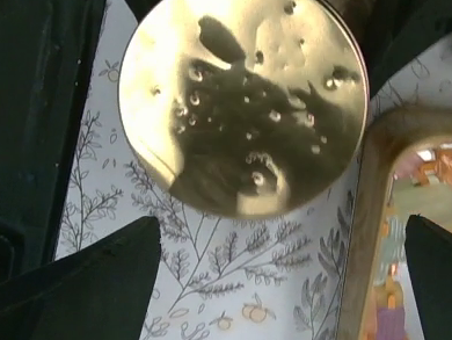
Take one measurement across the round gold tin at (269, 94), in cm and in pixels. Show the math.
Physical size: about 8.0 cm
Edges: (119, 94), (366, 94)
Apparent size = 366 - 119 = 247 px
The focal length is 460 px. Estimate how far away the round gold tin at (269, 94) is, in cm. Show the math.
Depth = focal length * physical size / apparent size = 460 * 8.0 / 247 = 14.9 cm
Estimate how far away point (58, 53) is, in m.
0.21
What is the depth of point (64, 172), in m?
0.23
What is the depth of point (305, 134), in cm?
15.0
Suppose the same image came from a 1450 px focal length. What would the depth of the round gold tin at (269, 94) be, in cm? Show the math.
Depth = focal length * physical size / apparent size = 1450 * 8.0 / 247 = 47.0 cm
